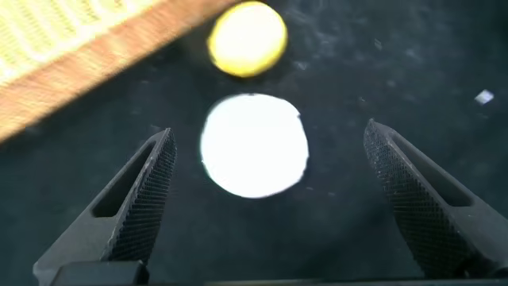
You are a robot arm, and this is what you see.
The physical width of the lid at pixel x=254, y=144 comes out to 11.1 centimeters.
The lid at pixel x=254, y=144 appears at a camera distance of 25.7 centimeters.
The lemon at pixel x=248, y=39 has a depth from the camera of 24.6 centimeters.
